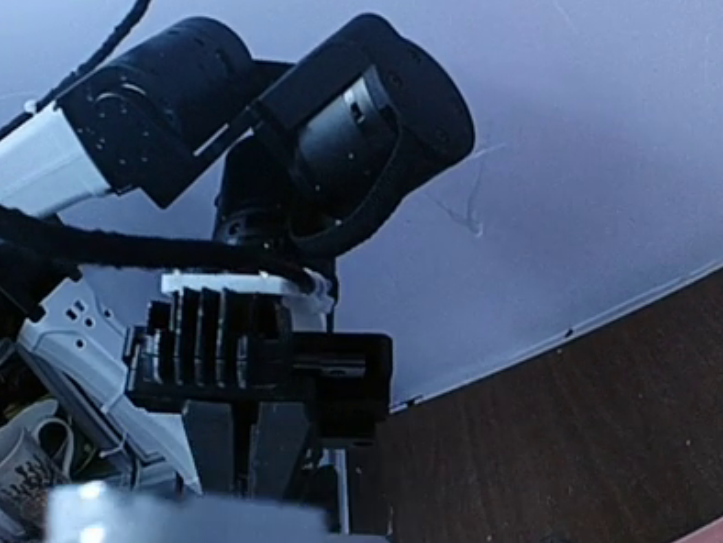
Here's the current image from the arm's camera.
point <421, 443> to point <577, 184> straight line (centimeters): 30.8
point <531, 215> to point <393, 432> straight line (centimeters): 26.6
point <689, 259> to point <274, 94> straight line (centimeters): 61.5
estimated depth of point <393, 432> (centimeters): 64.2
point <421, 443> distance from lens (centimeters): 61.2
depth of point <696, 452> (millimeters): 461
